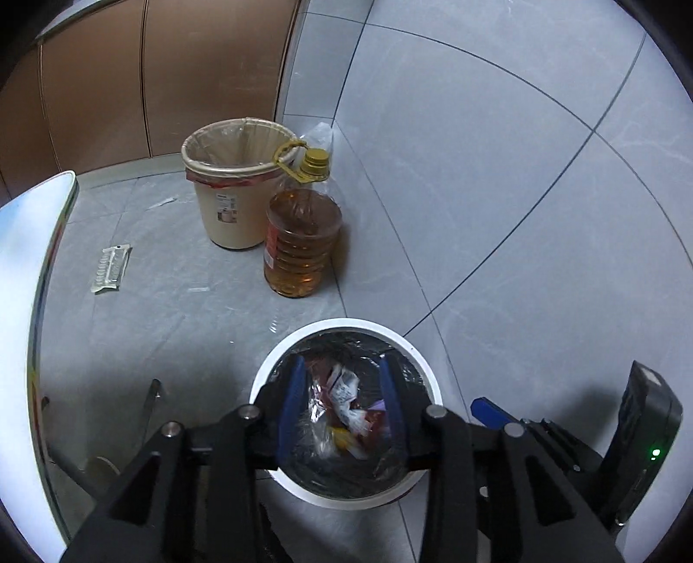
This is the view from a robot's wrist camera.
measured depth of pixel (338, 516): 39.9 centimetres
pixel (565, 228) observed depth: 15.5 centimetres
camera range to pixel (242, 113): 67.0 centimetres
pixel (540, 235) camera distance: 18.1 centimetres
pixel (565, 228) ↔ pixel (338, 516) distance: 59.8 centimetres
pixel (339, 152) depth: 60.6 centimetres
